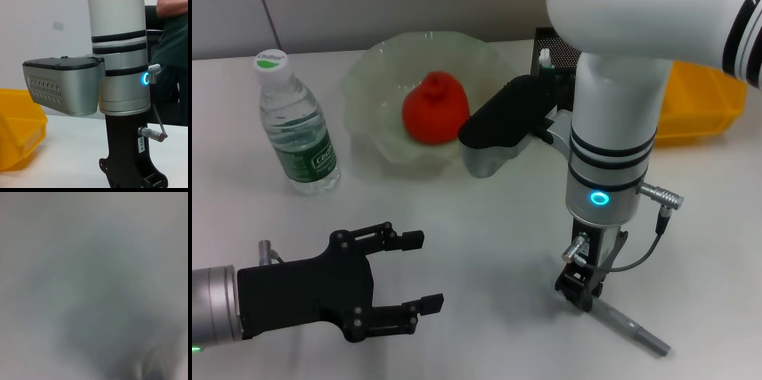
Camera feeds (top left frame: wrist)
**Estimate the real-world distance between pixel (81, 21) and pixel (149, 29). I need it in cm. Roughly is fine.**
162 centimeters

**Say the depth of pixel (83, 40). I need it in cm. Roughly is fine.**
80 centimeters

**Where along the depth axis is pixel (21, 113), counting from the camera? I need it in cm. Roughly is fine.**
57 centimeters

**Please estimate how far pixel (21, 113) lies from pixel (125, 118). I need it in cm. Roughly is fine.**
34 centimeters

